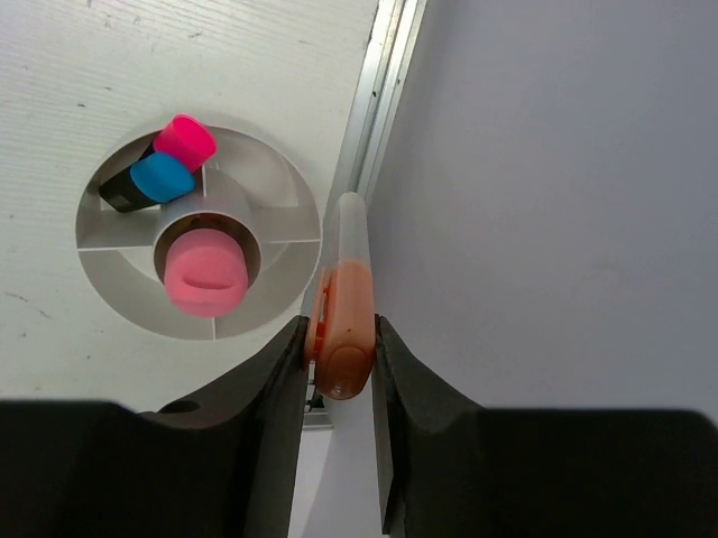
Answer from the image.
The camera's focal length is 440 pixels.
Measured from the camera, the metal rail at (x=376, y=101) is 15.3 inches away.
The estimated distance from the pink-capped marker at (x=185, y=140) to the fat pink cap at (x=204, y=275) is 2.9 inches.
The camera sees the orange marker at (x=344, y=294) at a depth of 5.4 inches.
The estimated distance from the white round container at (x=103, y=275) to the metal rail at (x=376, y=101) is 10.2 inches.
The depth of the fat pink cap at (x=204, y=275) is 8.7 inches.
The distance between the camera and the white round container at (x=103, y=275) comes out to 11.1 inches.
